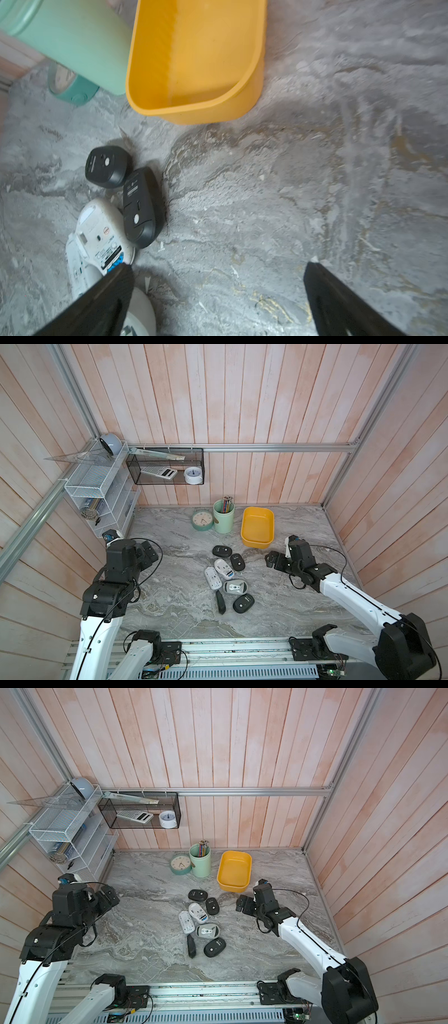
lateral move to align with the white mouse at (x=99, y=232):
Left by 16.7 cm
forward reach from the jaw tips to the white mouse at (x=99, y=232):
12.8 cm
